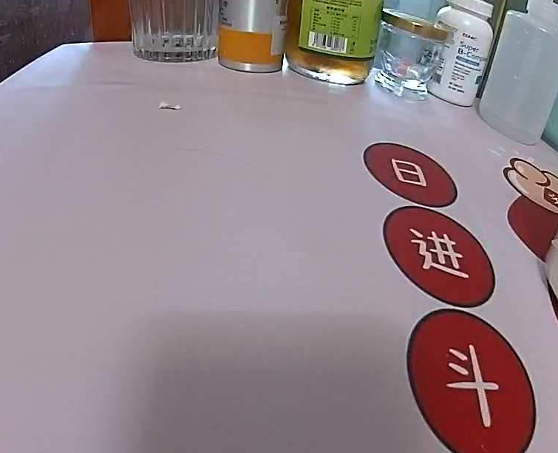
<question>Who's farther from the camera here, point (10,0) or the small jar at (407,53)?</question>
<answer>point (10,0)</answer>
<question>Who's farther from the camera here, the pill bottle at (465,49) or point (219,208)?</question>
<answer>pill bottle at (465,49)</answer>
<question>Who's farther from the camera here, point (4,339) or the metal can at (252,5)?</question>
<answer>metal can at (252,5)</answer>
<question>Who's farther from the camera here, point (534,381) or the squeeze bottle at (525,72)?</question>
<answer>squeeze bottle at (525,72)</answer>
<question>Who's farther from the camera here, point (110,48) or point (125,444)?</question>
<answer>point (110,48)</answer>
<question>How far away from the viewer does point (66,72) sit? [cm] Leave out the unit.</question>
<answer>31.7</answer>
